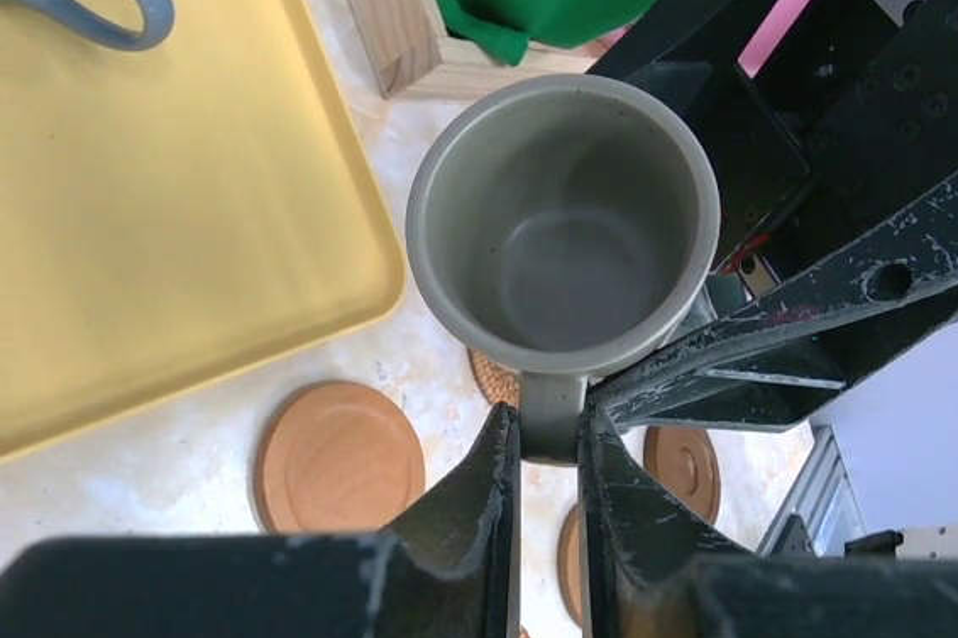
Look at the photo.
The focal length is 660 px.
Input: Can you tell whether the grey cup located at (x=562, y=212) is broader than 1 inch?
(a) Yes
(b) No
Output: a
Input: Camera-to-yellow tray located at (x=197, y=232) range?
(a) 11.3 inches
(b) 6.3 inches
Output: a
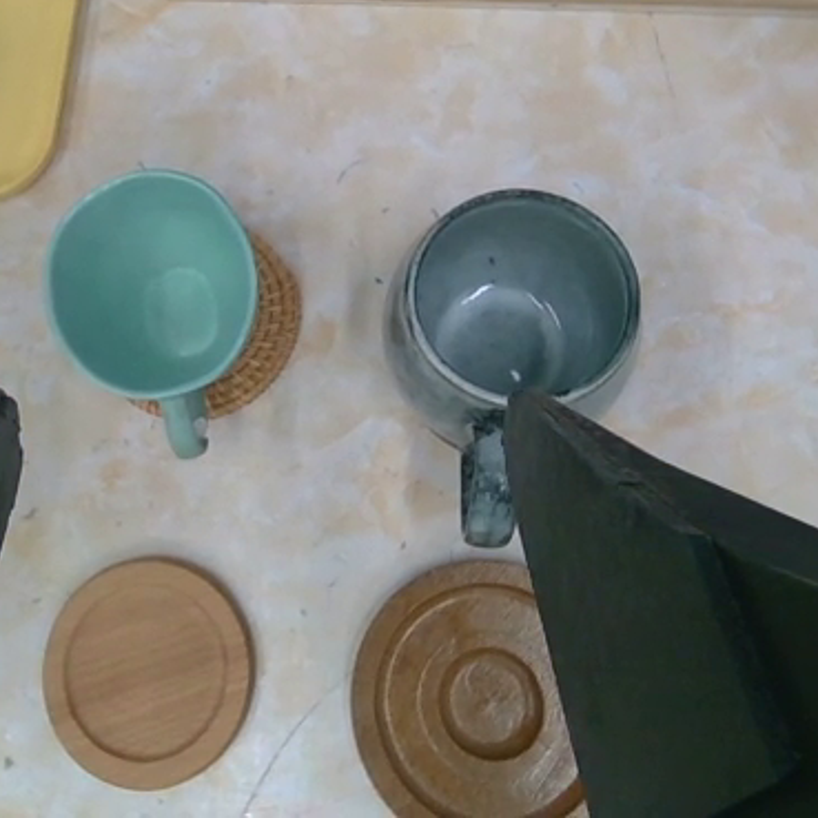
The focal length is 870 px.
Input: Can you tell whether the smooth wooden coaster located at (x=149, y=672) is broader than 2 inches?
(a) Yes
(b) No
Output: a
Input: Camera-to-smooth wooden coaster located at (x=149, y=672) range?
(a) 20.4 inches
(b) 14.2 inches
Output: b
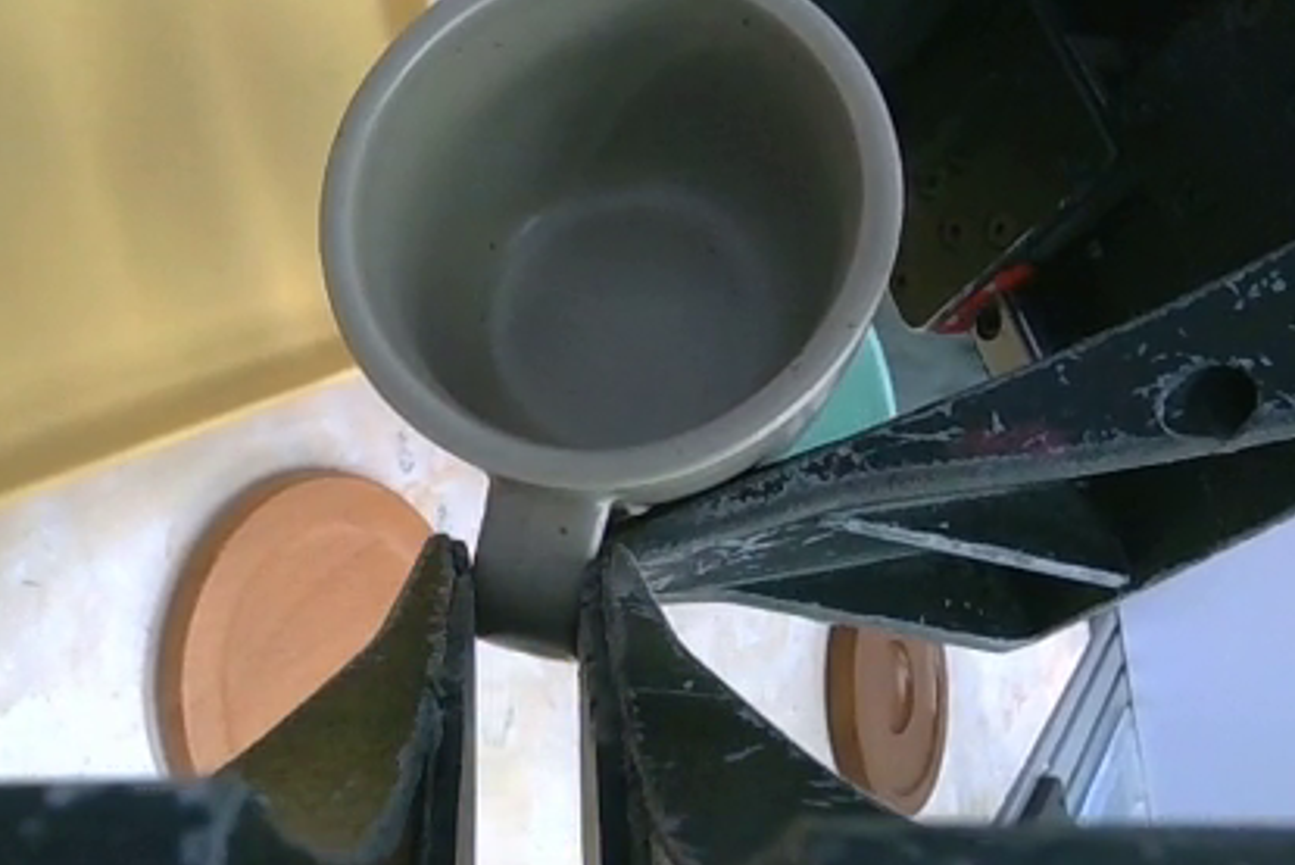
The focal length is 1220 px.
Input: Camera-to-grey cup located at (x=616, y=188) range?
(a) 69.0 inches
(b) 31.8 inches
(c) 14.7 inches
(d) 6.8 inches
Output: d
